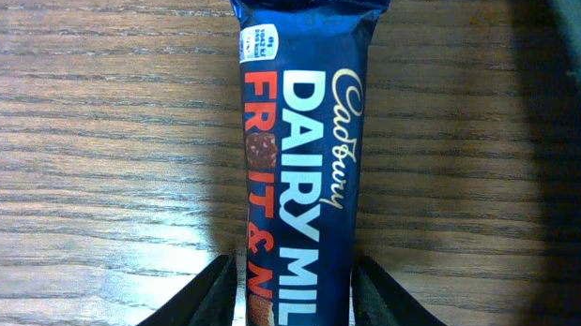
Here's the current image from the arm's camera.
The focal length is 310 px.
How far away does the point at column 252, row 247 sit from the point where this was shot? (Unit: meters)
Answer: 0.079
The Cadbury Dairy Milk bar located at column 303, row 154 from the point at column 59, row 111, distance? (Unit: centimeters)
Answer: 7.6
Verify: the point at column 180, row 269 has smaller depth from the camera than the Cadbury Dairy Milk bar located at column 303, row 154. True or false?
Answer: false
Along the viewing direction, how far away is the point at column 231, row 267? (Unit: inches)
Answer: 3.6
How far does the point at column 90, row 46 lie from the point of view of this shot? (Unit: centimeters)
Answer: 8.7
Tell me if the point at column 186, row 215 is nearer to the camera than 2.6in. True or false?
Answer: false
